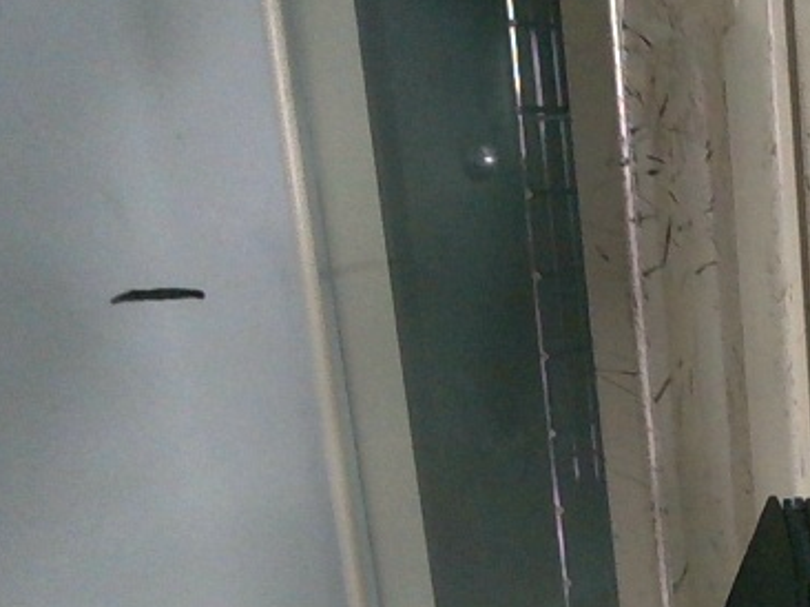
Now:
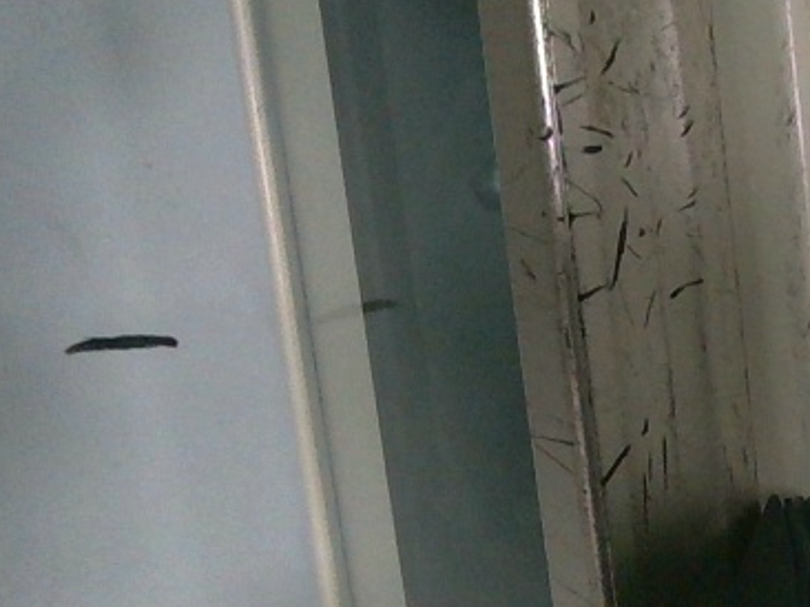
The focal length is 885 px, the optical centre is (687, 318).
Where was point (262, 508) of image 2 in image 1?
[277, 441]
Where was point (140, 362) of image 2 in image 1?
[174, 311]
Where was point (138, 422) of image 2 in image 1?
[172, 364]
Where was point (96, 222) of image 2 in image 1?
[134, 187]
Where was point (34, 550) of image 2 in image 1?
[87, 474]
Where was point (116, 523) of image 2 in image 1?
[154, 452]
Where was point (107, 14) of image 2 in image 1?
[142, 0]
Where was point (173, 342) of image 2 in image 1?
[201, 294]
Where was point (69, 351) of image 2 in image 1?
[113, 301]
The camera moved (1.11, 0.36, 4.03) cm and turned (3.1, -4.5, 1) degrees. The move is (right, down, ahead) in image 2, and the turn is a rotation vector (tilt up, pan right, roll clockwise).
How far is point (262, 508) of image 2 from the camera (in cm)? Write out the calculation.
Same point in image 1: (277, 441)
Lens distortion: small
Corrected for the turn = (277, 441) rotated by (-3.1, 4.5, -1) degrees = (358, 492)
Parallax in x = 358 - 262 = 96 px
Pixels from centre = 358 - 687 = -329 px
Depth = (focal length × move right - pixels from centre × move ahead) / parallax = (885 × 1.11 - (-329) × 4.03) / 96 = (982.35 - (-1325.87)) / 96 = 2308.22 / 96 = 24.0 cm
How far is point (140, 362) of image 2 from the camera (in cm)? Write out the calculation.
Same point in image 1: (174, 311)
Lens distortion: small
Corrected for the turn = (174, 311) rotated by (-3.1, 4.5, -1) degrees = (263, 366)
Parallax in x = 263 - 140 = 123 px
Pixels from centre = 263 - 687 = -424 px
Depth = (focal length × move right - pixels from centre × move ahead) / parallax = (885 × 1.11 - (-424) × 4.03) / 123 = (982.35 - (-1708.72)) / 123 = 2691.07 / 123 = 21.9 cm
